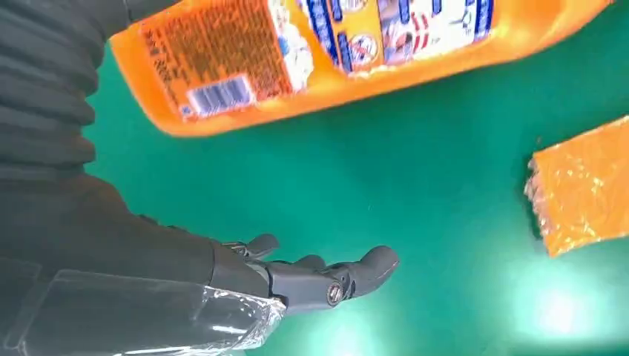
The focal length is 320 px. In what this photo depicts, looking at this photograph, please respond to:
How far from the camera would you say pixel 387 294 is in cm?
35.9

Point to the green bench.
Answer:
[326, 170]
